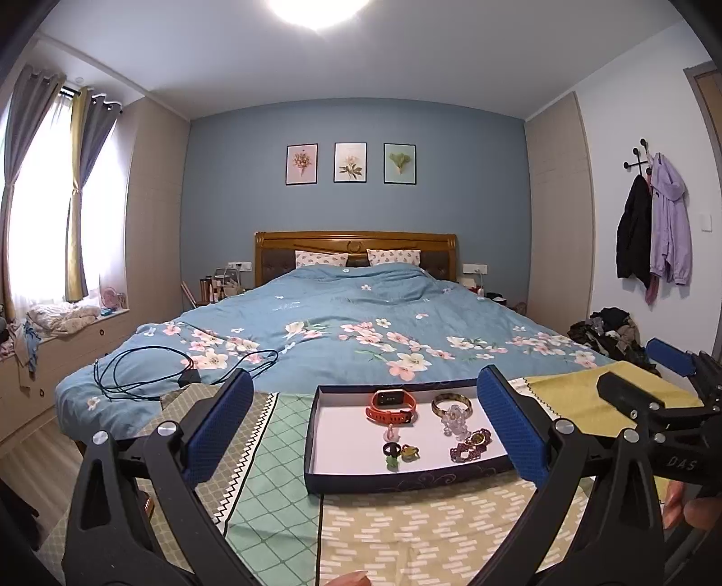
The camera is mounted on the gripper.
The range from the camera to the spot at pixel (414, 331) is 3.5 feet.
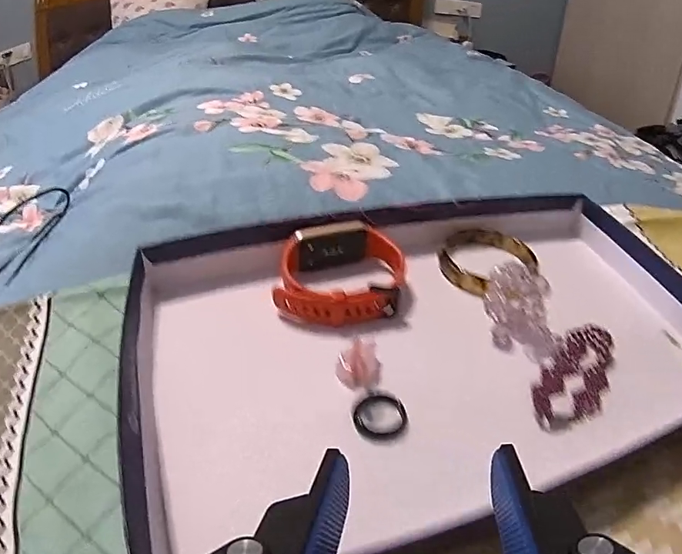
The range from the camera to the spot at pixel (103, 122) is 2.4 feet.
